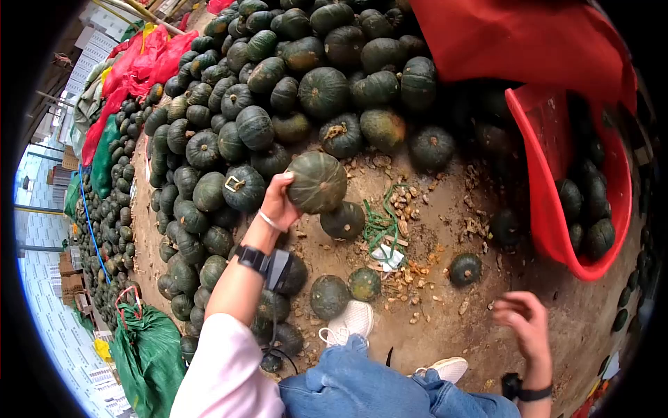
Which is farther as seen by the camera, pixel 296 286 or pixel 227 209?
pixel 227 209

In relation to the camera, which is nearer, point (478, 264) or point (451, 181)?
point (478, 264)

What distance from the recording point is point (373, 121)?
0.419m

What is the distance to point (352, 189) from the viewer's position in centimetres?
53.1

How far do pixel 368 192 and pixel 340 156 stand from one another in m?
0.111

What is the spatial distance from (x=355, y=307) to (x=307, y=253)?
0.606 feet

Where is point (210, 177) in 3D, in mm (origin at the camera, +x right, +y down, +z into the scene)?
(-347, -71, 485)

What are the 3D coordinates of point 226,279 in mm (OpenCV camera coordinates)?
(-189, 122, 294)

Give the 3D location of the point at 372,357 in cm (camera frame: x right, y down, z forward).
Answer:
(8.4, 42.2, 47.8)

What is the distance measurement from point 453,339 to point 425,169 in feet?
1.519

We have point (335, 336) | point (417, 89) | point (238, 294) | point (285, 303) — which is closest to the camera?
point (238, 294)

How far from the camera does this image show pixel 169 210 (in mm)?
577

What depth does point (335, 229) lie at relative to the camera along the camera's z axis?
46.5cm

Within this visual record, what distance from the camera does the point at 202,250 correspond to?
1.640 ft

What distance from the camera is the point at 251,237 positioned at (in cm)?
34.8

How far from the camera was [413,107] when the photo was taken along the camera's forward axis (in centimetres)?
39.1

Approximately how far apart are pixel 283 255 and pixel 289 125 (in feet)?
1.027

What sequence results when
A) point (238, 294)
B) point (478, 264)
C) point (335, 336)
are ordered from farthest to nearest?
point (335, 336) > point (478, 264) > point (238, 294)

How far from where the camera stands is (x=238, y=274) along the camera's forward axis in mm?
301

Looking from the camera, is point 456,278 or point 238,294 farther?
point 456,278

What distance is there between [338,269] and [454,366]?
43.6 centimetres

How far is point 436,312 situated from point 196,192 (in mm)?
690

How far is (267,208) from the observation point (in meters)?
0.349
